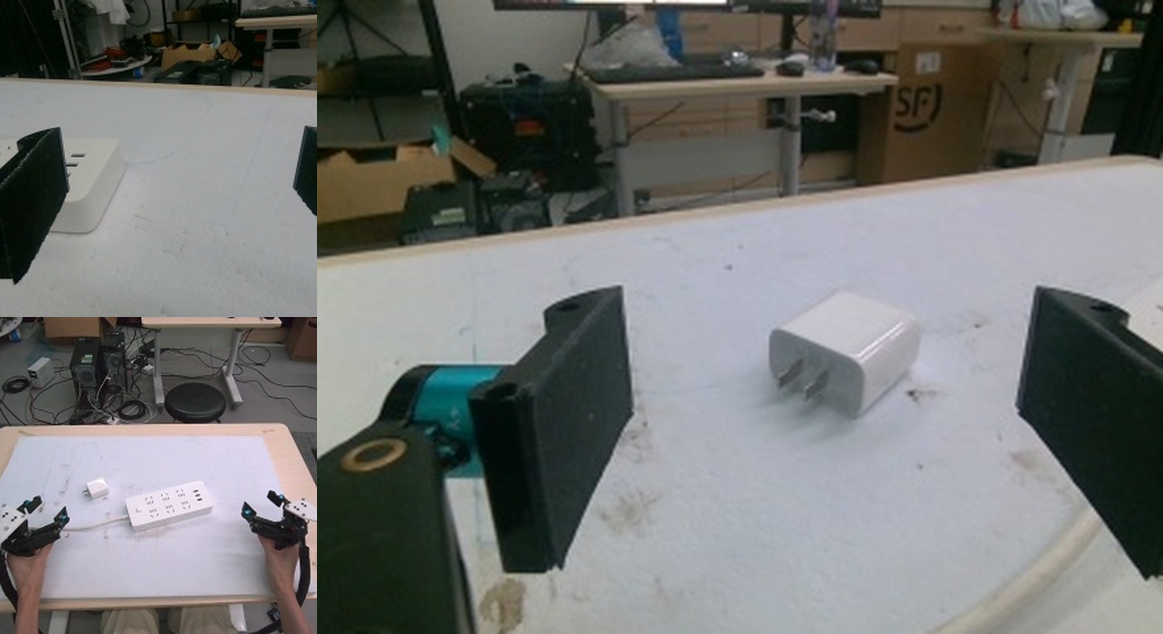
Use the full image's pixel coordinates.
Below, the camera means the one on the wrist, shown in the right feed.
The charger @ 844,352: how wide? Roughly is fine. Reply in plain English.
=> Somewhere near 0.06 m.
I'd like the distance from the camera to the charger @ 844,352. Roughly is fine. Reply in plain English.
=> Somewhere near 0.22 m.
